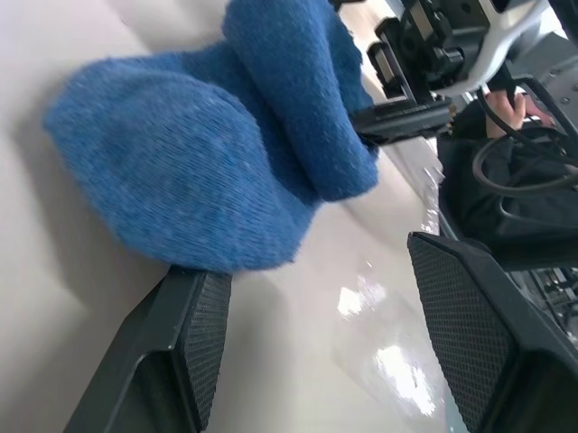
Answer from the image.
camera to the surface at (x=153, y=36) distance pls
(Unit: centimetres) It's 12.5 centimetres away.
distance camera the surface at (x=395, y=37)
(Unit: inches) The depth is 7.4 inches.
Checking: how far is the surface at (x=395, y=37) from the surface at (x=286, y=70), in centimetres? I'd say 10.5 centimetres.
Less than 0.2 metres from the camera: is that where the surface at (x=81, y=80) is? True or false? True
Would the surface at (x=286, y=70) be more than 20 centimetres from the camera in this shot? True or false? False
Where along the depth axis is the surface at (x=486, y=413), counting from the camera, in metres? About 0.063 metres.
